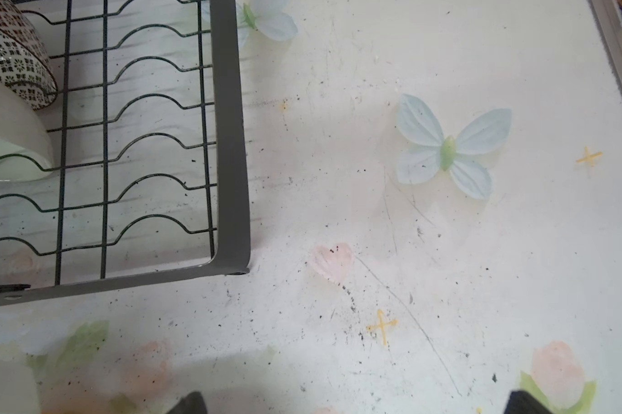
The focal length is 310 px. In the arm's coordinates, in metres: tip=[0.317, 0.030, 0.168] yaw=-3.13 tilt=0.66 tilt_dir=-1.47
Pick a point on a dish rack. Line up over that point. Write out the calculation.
Dish rack: pixel (130, 217)
Where the gripper would land: (367, 338)
Offset right in the image: about -0.212 m
Offset up in the image: about 0.099 m
Image right, in the arm's axes = (cos(yaw), sin(yaw)) = (cos(-3.13), sin(-3.13)) = (-1.000, -0.012)
Image up, in the arm's axes = (-sin(yaw), cos(yaw)) = (0.012, -1.000)
Move = offset right * image right + offset up * image up = -0.212 * (-1.000, -0.012) + 0.099 * (0.012, -1.000) = (0.213, -0.096) m
Goal = tip + move = (0.317, 0.030) + (0.213, -0.096) = (0.530, -0.066) m
Distance to move = sqrt(0.213^2 + (-0.096)^2) = 0.234 m
Already lined up (within 0.02 m)? 0.234 >= 0.02, so no
